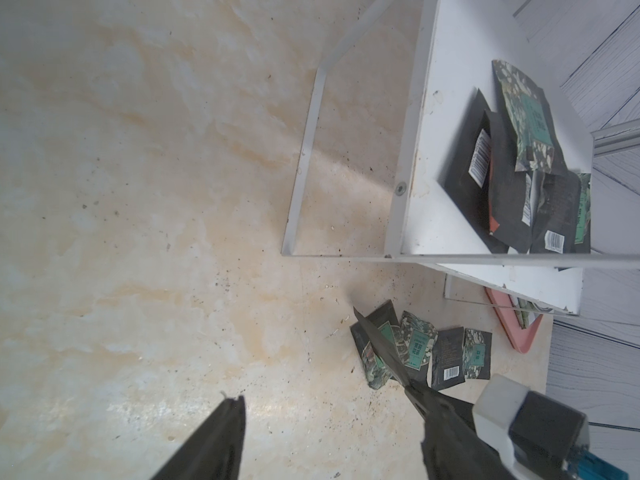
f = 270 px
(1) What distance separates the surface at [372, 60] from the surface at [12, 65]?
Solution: 33.8cm.
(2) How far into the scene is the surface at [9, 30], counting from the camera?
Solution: 19.0cm.
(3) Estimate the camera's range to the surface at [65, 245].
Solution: 19.7cm.
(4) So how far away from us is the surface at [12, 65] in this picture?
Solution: 18.9cm.
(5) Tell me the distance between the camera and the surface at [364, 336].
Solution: 32.7cm.
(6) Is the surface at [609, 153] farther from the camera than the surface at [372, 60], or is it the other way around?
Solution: The surface at [609, 153].
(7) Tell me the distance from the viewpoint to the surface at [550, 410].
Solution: 13.3cm.
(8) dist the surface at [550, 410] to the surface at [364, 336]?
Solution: 20.6cm.
